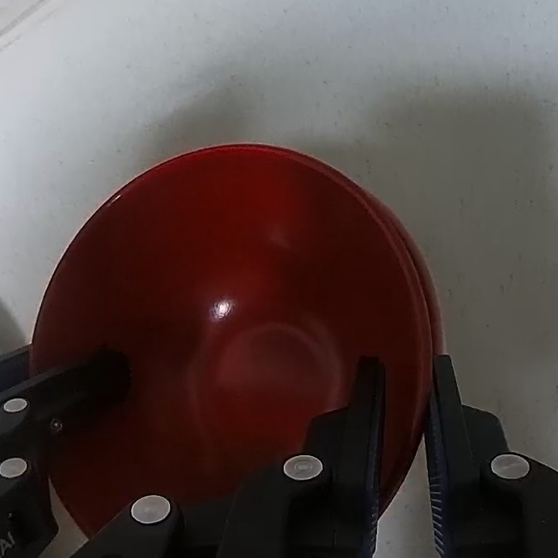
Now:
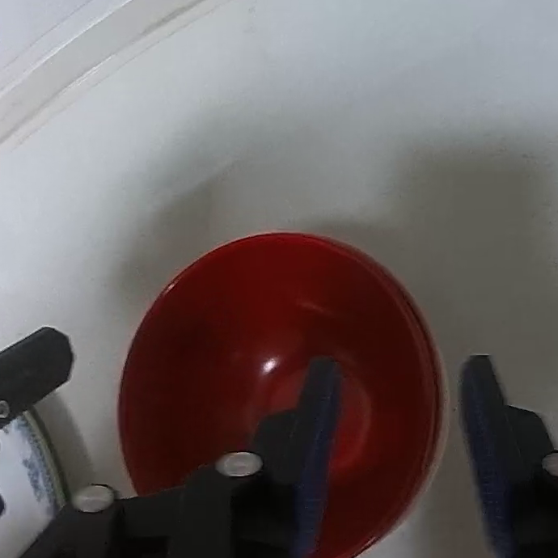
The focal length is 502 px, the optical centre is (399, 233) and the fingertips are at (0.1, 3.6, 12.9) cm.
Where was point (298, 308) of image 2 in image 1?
[266, 243]
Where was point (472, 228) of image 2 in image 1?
[480, 172]
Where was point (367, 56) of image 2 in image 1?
out of view
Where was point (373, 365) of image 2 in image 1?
[349, 322]
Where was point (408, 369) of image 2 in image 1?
[398, 325]
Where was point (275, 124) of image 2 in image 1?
[271, 41]
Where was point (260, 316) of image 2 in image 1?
[221, 247]
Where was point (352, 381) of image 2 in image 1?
[324, 340]
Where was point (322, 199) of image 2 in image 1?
[314, 124]
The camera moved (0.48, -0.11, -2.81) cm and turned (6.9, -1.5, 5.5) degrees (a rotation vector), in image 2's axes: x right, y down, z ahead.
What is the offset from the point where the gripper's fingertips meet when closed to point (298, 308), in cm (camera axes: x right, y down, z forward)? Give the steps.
Same point in image 1: (266, 243)
Lens distortion: too large to triangulate
Depth by eye ≈ 19.7 cm
Right of the camera = (x - centre x) * depth / focal length = (298 - 399) * 19.7 / 502 = -4.0 cm
Down from the camera = (y - centre y) * depth / focal length = (308 - 233) * 19.7 / 502 = 2.9 cm
From the fingertips = (right, down, depth) - fingertips = (-4.0, 2.9, 19.7) - (0.1, 3.6, 12.9) = (-4.1, -0.7, 6.8) cm
Between the fingers? no
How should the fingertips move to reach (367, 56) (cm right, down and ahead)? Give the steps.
Same point in image 1: out of view, so can't triangulate
Depth by eye ≈ 33.9 cm
Right of the camera ≈ -2.2 cm
Down from the camera ≈ -12.5 cm
From the fingertips = (right, down, depth) - fingertips = (-2.2, -12.5, 33.9) - (0.1, 3.6, 12.9) = (-2.3, -16.1, 21.0) cm
Between the fingers? no
